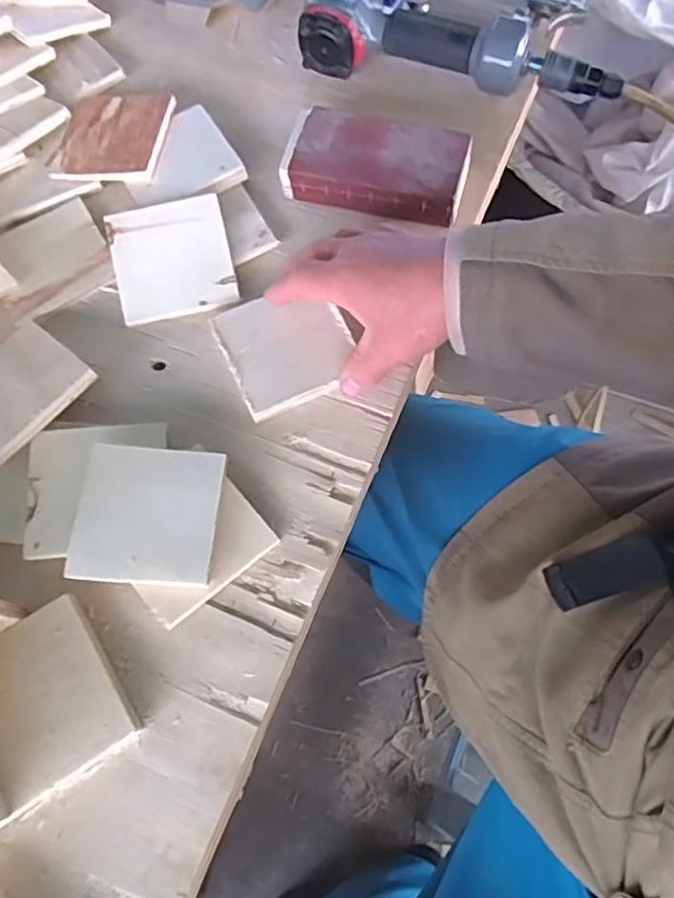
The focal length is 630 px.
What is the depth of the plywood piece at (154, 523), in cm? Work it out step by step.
Edges: (74, 518), (217, 518)
Physical size ≈ 9.7 cm
Apparent size = 217 − 74 = 143 px
Depth = focal length × physical size / apparent size = 630 × 9.7 / 143 = 42.7 cm
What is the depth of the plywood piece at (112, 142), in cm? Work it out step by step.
Edges: (51, 175), (174, 97)
Physical size ≈ 12.9 cm
Apparent size = √((174 − 51)² + (175 − 97)²) = 146 px
Depth = focal length × physical size / apparent size = 630 × 12.9 / 146 = 55.7 cm
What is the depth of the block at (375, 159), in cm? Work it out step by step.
Edges: (286, 148), (465, 184)
Physical size ≈ 15.2 cm
Apparent size = √((465 − 286)² + (184 − 148)²) = 183 px
Depth = focal length × physical size / apparent size = 630 × 15.2 / 183 = 52.3 cm
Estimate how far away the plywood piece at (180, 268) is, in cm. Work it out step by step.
Edges: (114, 272), (229, 248)
Physical size ≈ 9.5 cm
Apparent size = √((229 − 114)² + (272 − 248)²) = 117 px
Depth = focal length × physical size / apparent size = 630 × 9.5 / 117 = 51.2 cm
